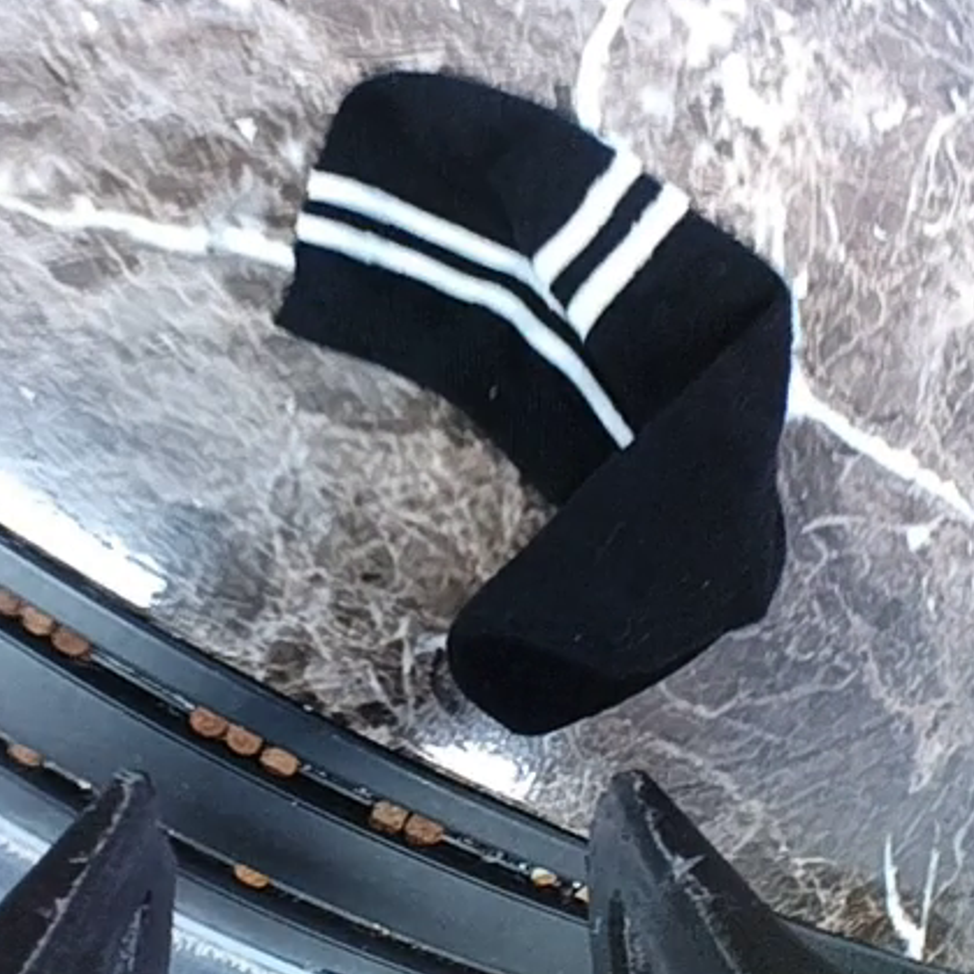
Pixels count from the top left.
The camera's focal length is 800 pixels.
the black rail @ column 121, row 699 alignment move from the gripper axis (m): left by 0.055 and down by 0.026
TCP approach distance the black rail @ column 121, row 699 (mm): 59
